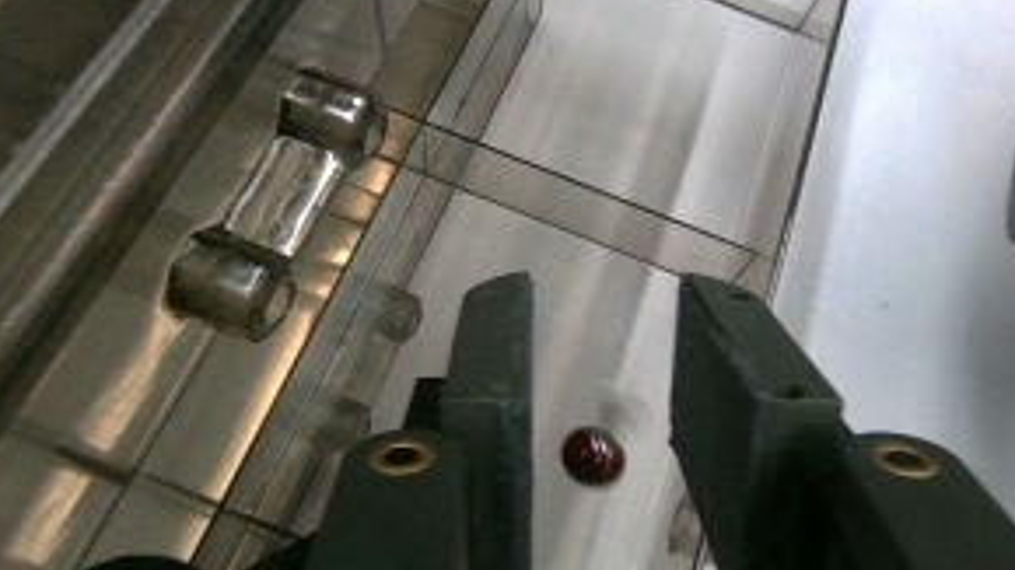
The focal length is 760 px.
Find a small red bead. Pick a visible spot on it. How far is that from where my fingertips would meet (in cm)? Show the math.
Where the fingertips would meet: at (603, 341), depth ≈ 11.4 cm
Small red bead: at (593, 456), depth ≈ 14.6 cm
Forward = object depth - fingertip depth = 14.6 - 11.4 = 3.2 cm
Right of the fingertips ≈ 0.1 cm
Down from the fingertips ≈ 2.4 cm
Total distance = √(forward² + right² + down²) = √(3.2² + 0.1² + 2.4²) = 4.0 cm
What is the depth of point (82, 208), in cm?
7.0
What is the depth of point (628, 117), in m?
0.20
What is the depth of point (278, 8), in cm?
8.4
